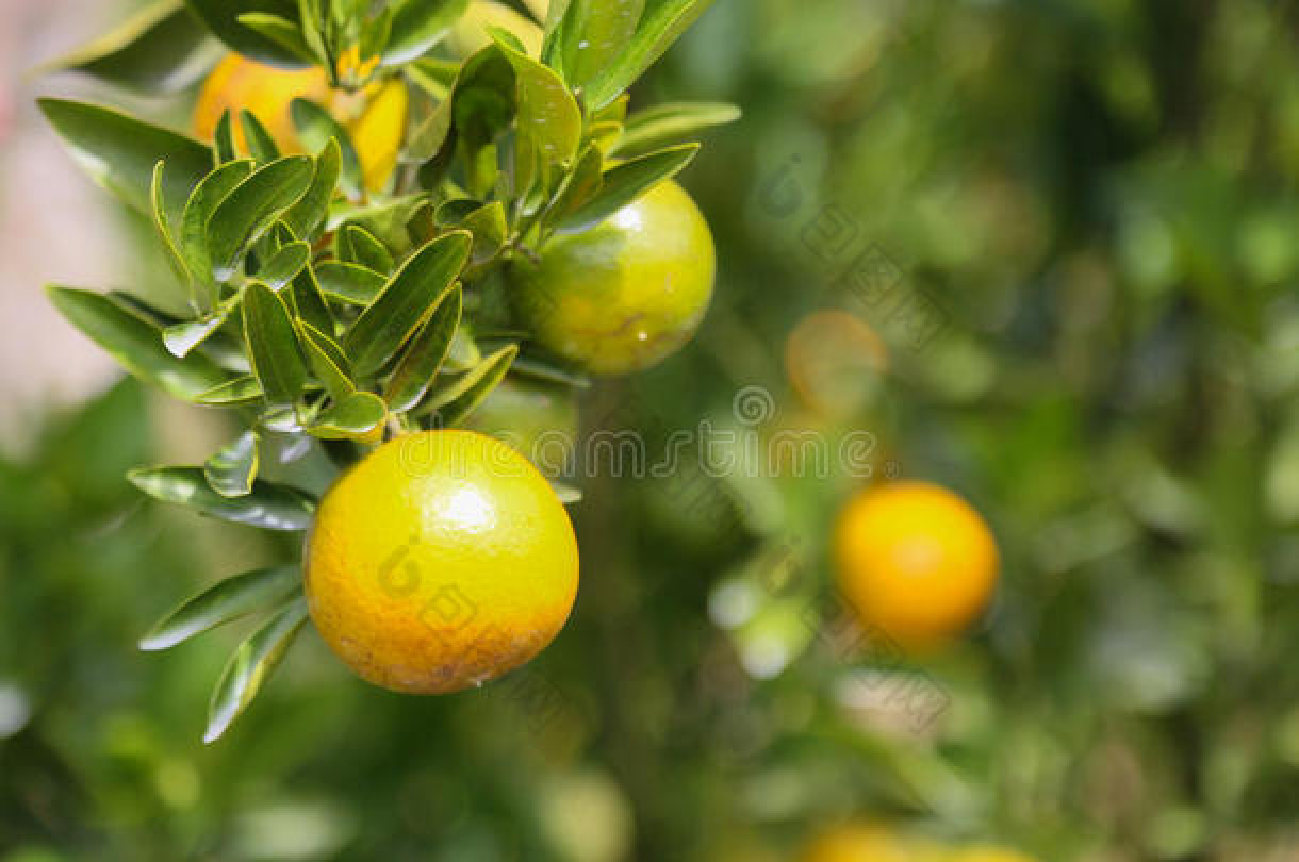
I'm about to grab the green orange located at (620,286). How wide is it (metres)?
0.048

Measured side to side, is the ripe orange located at (439,562) larger than 0.1 m? Yes or no?
No

I'd like to know the distance between the green orange located at (620,286) and the ripe orange located at (439,562). Use metres.
0.082

